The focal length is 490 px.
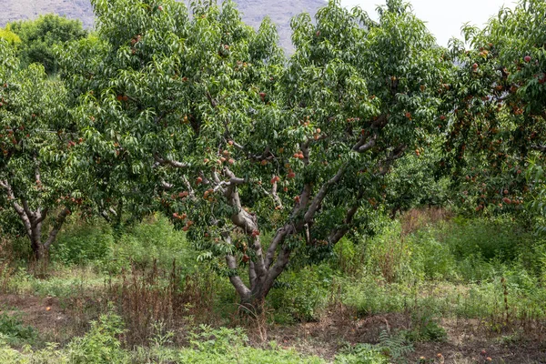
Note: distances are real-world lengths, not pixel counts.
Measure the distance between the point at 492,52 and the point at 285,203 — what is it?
149 inches

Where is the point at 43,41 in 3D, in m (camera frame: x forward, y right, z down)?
(30.39, -14.28, -8.74)

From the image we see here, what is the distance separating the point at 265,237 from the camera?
37.3ft

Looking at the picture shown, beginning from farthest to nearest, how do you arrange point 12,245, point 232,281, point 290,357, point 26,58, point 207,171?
point 26,58
point 12,245
point 232,281
point 207,171
point 290,357

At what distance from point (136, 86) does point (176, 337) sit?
328cm

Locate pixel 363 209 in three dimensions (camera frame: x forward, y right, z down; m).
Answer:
(7.83, 1.45, 0.44)

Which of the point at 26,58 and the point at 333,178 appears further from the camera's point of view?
the point at 26,58

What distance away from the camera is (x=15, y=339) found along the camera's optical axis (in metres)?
6.49

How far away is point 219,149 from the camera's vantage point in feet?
21.6

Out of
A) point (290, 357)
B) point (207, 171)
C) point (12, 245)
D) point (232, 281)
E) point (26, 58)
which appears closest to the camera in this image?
point (290, 357)

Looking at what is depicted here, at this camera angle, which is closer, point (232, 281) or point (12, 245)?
point (232, 281)

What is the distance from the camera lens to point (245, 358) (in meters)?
5.01

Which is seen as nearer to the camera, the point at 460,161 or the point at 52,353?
the point at 52,353

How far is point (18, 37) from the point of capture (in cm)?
3014

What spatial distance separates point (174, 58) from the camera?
19.9 feet

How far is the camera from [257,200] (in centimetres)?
783

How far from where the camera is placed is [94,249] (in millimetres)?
12391

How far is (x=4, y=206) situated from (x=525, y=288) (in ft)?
36.3

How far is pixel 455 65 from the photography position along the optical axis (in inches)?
266

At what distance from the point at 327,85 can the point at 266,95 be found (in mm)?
1499

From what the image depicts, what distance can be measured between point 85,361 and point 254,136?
328 centimetres

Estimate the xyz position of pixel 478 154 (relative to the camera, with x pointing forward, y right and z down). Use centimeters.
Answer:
(792, 332, -45)

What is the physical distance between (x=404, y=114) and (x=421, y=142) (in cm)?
114
